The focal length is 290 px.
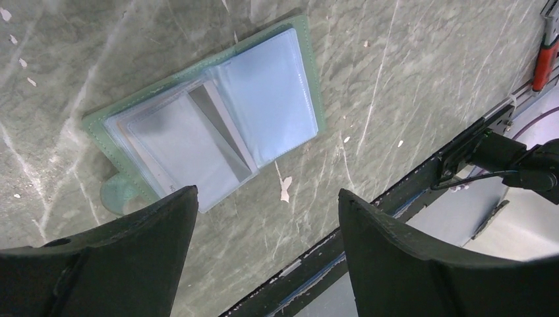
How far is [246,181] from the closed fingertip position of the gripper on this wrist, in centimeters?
8.6

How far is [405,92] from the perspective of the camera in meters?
0.318

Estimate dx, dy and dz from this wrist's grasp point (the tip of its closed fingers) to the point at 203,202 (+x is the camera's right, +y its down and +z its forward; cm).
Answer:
(-5.2, 1.5, 7.0)

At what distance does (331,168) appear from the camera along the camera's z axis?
0.310 meters

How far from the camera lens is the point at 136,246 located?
8.6cm

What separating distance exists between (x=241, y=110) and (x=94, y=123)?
0.091m

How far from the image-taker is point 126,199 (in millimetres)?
197

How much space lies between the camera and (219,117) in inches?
7.65

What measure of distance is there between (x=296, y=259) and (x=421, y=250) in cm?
31.1

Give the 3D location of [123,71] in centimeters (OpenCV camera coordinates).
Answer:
(-8.8, -5.0, 15.9)

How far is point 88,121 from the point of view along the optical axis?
16.2 centimetres

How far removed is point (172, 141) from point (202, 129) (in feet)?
0.069

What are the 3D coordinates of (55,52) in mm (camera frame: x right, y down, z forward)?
(-111, -53, 139)

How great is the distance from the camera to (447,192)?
1.815ft

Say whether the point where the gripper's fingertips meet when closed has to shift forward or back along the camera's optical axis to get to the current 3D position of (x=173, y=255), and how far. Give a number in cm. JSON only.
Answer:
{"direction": "back", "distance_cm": 3.3}

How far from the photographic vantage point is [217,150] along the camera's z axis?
204mm

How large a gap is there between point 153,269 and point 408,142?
356 millimetres

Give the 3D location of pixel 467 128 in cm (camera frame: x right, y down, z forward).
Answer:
(31.1, -5.2, 46.5)

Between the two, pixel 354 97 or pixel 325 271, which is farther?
pixel 325 271

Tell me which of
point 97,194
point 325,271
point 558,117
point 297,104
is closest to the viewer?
point 97,194

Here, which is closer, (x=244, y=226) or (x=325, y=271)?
(x=244, y=226)

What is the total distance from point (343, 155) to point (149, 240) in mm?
247

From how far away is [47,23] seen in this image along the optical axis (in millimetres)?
133

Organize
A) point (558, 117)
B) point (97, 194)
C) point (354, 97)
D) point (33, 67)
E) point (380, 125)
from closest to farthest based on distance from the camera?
1. point (33, 67)
2. point (97, 194)
3. point (354, 97)
4. point (380, 125)
5. point (558, 117)

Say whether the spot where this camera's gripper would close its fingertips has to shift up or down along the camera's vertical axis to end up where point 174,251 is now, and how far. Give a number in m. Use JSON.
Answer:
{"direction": "down", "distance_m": 0.021}

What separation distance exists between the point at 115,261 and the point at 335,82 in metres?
0.222

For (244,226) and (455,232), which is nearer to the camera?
(244,226)
